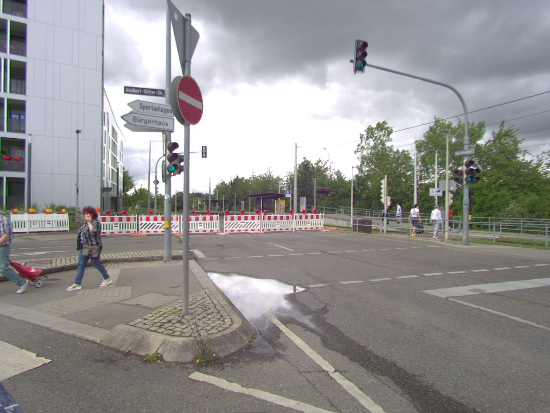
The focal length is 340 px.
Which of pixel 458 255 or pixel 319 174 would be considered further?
pixel 319 174

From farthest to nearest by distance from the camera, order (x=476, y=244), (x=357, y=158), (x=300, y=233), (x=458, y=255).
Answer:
1. (x=357, y=158)
2. (x=300, y=233)
3. (x=476, y=244)
4. (x=458, y=255)

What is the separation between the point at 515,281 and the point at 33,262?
1127 centimetres

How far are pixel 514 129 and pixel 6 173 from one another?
44904mm

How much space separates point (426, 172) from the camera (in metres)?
37.9

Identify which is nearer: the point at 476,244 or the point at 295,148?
the point at 476,244

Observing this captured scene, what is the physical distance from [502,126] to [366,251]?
33.1m

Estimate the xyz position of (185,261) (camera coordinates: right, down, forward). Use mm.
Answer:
(-2548, 1505, 9609)

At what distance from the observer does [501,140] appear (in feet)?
116

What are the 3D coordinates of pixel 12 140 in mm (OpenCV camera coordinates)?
(-19903, -4836, 24936)

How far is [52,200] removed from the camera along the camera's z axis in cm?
2539

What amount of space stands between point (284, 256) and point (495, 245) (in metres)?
9.67

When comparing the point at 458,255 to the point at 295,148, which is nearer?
the point at 458,255

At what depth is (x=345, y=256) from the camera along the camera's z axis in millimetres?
10918

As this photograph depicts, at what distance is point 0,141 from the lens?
23742mm

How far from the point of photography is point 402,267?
8.79 metres

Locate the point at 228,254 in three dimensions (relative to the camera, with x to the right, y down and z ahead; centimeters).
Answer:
(-156, 156, 1138)

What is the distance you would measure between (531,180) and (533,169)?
6.32 meters

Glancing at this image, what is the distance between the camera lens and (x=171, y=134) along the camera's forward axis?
9246mm

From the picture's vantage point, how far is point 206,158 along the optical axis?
93.7 ft

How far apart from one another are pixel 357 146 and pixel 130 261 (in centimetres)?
4374

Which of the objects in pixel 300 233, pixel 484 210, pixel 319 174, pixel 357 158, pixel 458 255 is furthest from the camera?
pixel 319 174

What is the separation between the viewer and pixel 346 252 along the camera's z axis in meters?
11.7
